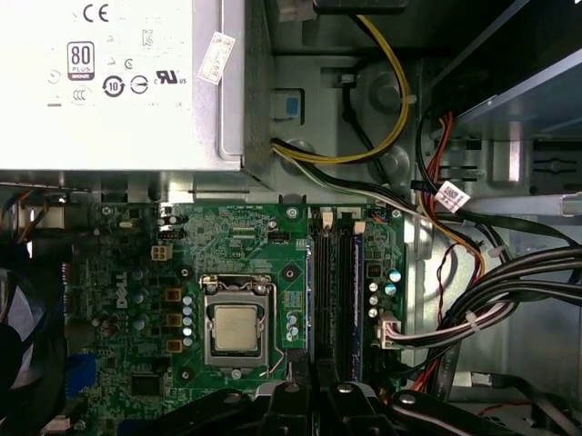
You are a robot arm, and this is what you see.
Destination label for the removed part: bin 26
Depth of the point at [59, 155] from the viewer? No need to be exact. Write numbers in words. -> One hundred thirteen millimetres
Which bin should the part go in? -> The part should go in bin 26.
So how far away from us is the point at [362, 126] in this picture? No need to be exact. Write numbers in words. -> Two hundred fifty-nine millimetres
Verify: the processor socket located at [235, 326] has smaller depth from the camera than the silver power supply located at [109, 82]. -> No
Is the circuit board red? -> No, the circuit board is green.
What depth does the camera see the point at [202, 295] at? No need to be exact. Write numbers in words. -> Two hundred fifty-five millimetres
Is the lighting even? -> No, the upper left is very bright while the lower left and some other areas are dark.
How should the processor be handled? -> Gently, by its edges.
